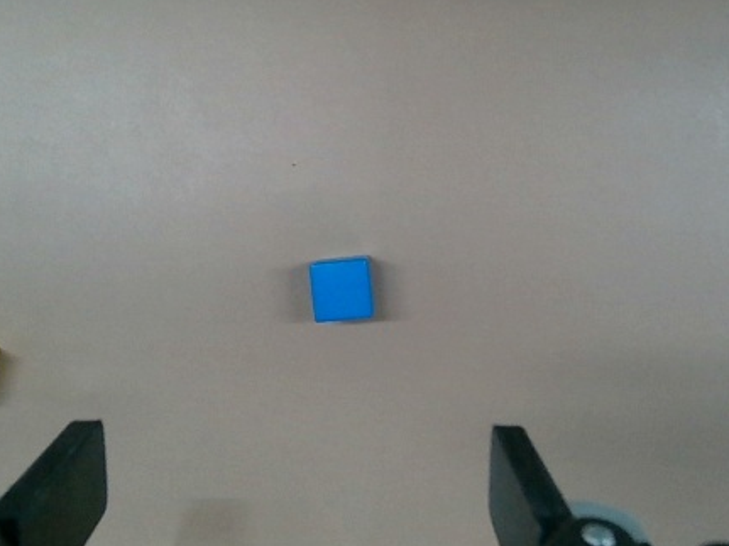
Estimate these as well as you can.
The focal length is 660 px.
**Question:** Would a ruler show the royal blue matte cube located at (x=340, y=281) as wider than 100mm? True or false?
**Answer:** false

